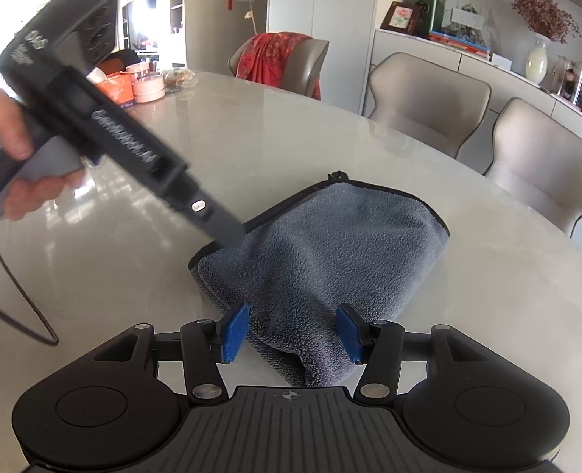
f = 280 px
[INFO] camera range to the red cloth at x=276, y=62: 0.983 m
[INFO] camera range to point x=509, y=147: 0.671 m
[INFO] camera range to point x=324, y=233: 0.216 m
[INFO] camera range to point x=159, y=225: 0.263 m
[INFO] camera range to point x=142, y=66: 0.586 m
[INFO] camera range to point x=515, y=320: 0.194 m
